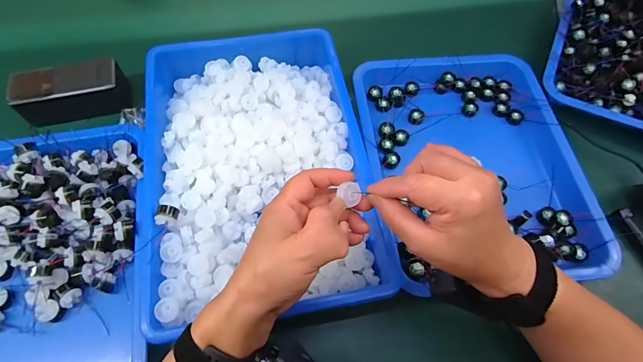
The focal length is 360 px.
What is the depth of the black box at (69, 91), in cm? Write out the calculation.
Endpoints: (8, 104), (130, 83)
Real span ≈ 16.2 cm
Span in the image = sqrt((130 - 8)^2 + (104 - 83)^2) = 124 px
Depth = focal length * real span / span in the image = 360 * 16.2 / 124 = 47.0 cm
